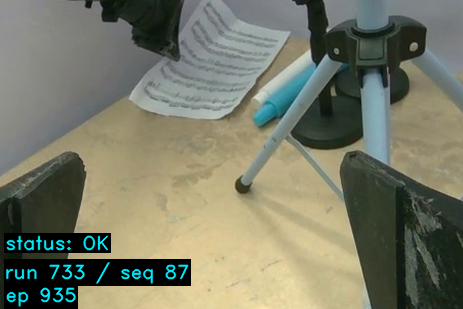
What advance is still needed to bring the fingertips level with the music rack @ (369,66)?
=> 10.7 cm
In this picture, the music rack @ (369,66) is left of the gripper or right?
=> Right
